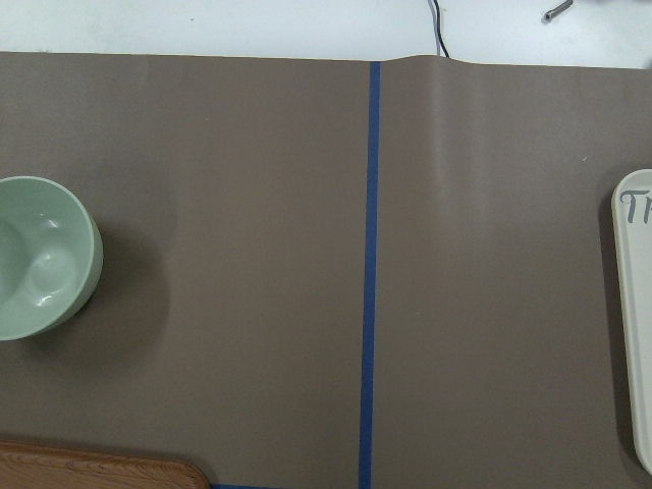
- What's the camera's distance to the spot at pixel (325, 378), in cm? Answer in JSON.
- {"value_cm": 39.9}
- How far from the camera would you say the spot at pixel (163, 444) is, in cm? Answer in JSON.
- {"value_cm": 39.1}
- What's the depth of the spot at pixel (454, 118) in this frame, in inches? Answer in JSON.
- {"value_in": 17.9}
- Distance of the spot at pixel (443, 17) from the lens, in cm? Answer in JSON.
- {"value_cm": 60.1}
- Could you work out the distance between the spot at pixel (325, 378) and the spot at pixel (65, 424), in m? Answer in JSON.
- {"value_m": 0.222}
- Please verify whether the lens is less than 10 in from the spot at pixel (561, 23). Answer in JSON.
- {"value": false}
